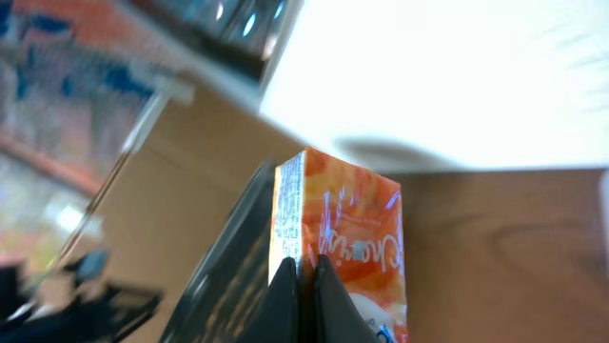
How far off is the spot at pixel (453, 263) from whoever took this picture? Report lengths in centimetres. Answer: 42.7 centimetres from the camera.
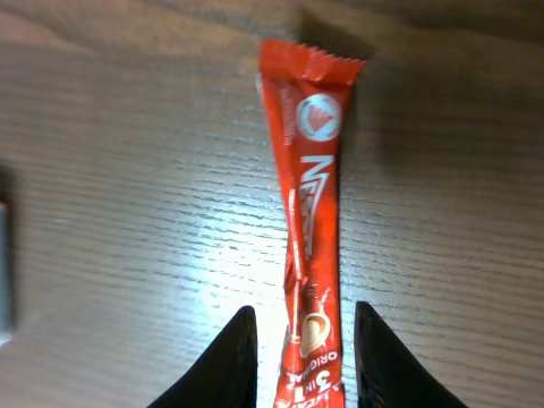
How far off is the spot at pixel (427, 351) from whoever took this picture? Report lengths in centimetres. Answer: 14.6 centimetres from the camera.
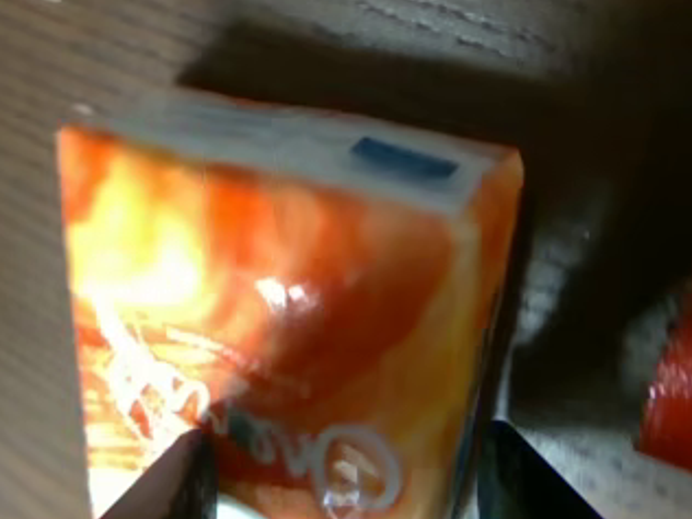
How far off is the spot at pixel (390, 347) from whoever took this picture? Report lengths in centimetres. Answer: 7.7 centimetres from the camera.
